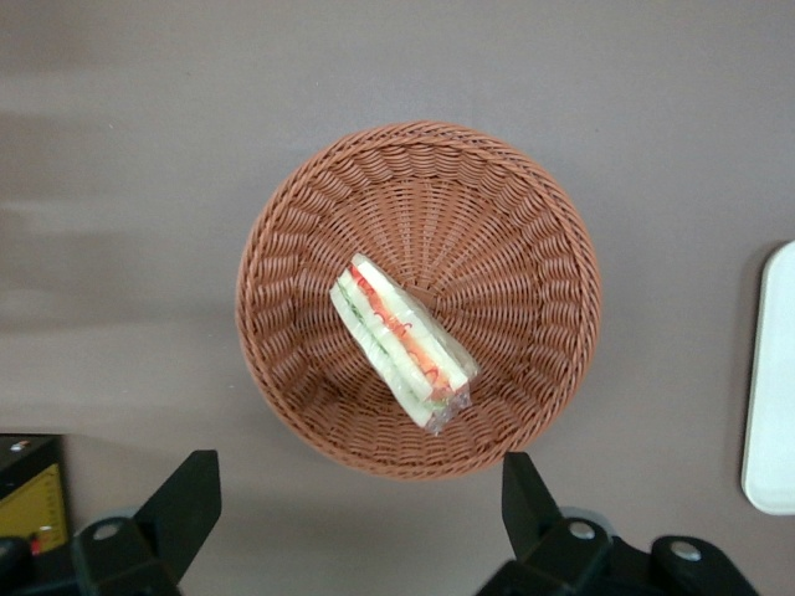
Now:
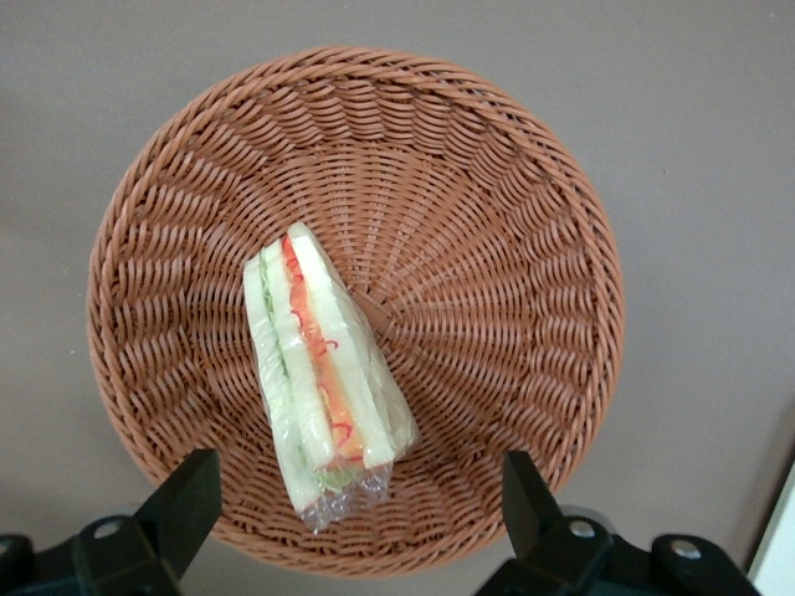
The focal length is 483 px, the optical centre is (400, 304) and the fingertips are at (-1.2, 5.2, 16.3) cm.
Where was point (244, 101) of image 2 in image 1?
[300, 190]
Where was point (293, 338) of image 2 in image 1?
[382, 329]
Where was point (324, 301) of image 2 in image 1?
[393, 300]
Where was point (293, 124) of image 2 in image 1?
[332, 190]
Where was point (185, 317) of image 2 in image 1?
[299, 339]
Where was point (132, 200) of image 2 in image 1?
[251, 275]
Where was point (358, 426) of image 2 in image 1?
[441, 368]
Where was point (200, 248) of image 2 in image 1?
[295, 291]
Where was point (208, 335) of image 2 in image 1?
[318, 347]
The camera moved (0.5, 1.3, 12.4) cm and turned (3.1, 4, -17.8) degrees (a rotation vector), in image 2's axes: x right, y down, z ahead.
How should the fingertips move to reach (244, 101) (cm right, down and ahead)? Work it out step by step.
Same point in image 1: (300, 190)
Lens distortion: small
Corrected for the turn = (300, 190) rotated by (-3.1, -4, 17.8) degrees = (302, 185)
Shift in y = 185 - 101 = 84 px
Pixels from centre = 185 - 304 = -119 px
Depth = (focal length × move down - pixels from centre × move ahead) / shift = (483 × 1.3 - (-119) × 12.4) / 84 = (627.9 - (-1475.6)) / 84 = 2103.5 / 84 = 25.0 cm
Right of the camera ≈ -8.2 cm
Down from the camera ≈ -10.7 cm
Offset = (right, down, depth) - fingertips = (-8.2, -10.7, 25.0) - (-1.2, 5.2, 16.3) = (-7.0, -15.9, 8.7) cm
Between the fingers? no
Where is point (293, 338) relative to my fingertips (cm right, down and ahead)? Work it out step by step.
Same point in image 1: (382, 329)
Lens distortion: small
Corrected for the turn = (382, 329) rotated by (-3.1, -4, 17.8) degrees = (338, 343)
Shift in x = 338 - 293 = 45 px
Pixels from centre = 338 - 400 = -62 px
Depth = (focal length × move right - pixels from centre × move ahead) / shift = (483 × 0.5 - (-62) × 12.4) / 45 = (241.5 - (-768.8)) / 45 = 1010.3 / 45 = 22.5 cm
Right of the camera = (x - centre x) × depth / focal length = (293 - 400) × 22.5 / 483 = -5.0 cm
Down from the camera = (y - centre y) × depth / focal length = (338 - 304) × 22.5 / 483 = 1.6 cm
Offset = (right, down, depth) - fingertips = (-5.0, 1.6, 22.5) - (-1.2, 5.2, 16.3) = (-3.8, -3.6, 6.2) cm
Between the fingers? no
